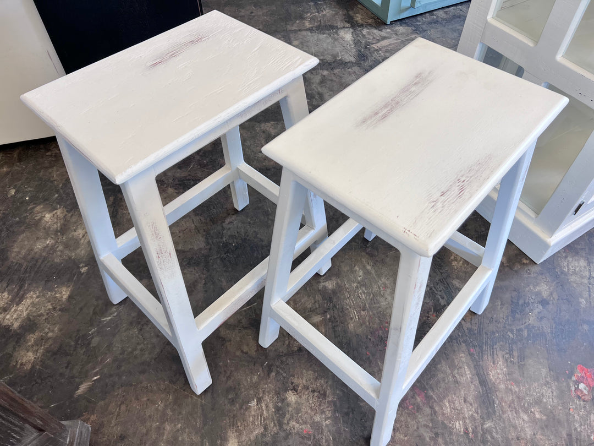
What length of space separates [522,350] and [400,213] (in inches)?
39.0

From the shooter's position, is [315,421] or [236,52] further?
[315,421]

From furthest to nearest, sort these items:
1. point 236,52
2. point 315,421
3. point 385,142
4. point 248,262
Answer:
point 248,262 > point 315,421 > point 236,52 > point 385,142

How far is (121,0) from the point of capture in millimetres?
1789

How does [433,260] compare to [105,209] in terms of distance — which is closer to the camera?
[105,209]

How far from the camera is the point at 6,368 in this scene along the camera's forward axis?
1359 millimetres

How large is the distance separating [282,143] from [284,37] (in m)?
2.20

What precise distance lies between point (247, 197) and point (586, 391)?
1355 mm

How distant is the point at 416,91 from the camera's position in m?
0.93

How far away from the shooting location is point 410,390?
1315 millimetres

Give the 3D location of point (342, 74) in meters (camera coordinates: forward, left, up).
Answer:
(2.43, -0.26, 0.85)

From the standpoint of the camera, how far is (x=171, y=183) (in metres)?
1.92

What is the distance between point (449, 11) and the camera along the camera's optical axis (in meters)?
2.94

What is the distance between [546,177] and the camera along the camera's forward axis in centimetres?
153

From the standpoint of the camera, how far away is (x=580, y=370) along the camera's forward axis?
52.9 inches

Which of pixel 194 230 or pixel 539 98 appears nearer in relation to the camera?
pixel 539 98

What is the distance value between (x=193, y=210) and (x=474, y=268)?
1157 mm

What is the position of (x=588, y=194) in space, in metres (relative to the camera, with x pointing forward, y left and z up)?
(1.36, -0.93, 0.09)

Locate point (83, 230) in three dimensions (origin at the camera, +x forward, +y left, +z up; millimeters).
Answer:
(1731, 868, -32)

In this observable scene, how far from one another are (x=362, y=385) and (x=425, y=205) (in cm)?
56

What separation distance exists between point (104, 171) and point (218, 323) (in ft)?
1.97

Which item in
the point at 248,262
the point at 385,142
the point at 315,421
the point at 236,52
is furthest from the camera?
the point at 248,262

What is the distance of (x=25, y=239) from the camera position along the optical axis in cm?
170
